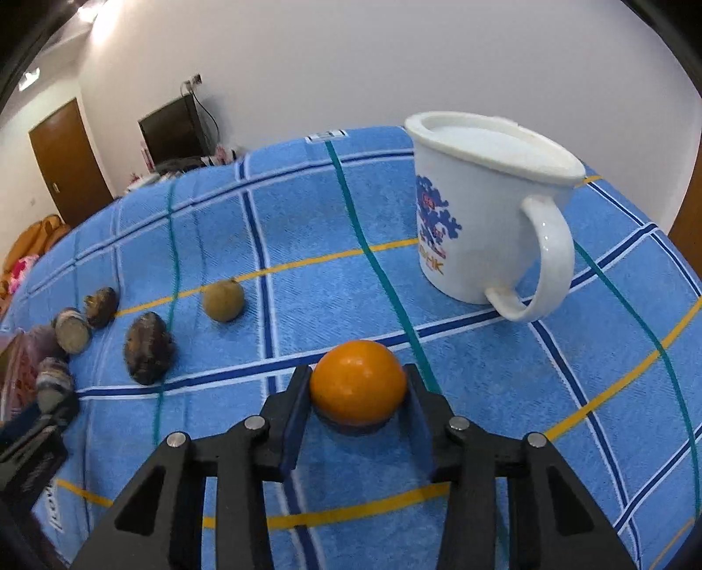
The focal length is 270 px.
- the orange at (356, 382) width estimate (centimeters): 3.5
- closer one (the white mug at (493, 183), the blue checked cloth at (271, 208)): white mug
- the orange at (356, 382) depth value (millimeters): 94
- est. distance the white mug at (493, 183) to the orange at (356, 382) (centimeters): 9.6
